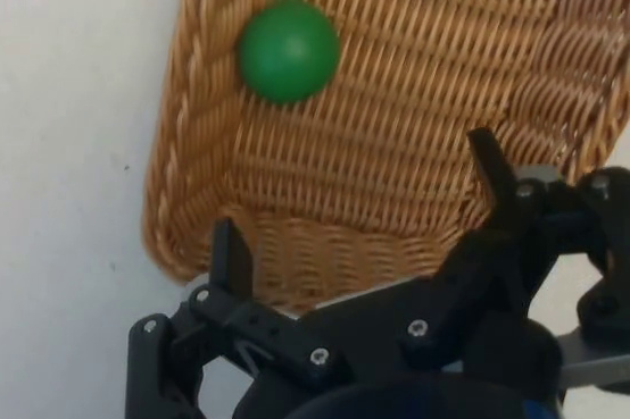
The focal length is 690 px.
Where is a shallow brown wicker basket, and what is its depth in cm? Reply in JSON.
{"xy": [348, 187], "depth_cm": 36.2}
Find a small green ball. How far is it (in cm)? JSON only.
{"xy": [290, 42], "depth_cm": 29.8}
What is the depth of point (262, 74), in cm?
30.7
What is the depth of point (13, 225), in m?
0.393
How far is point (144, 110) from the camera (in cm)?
35.2
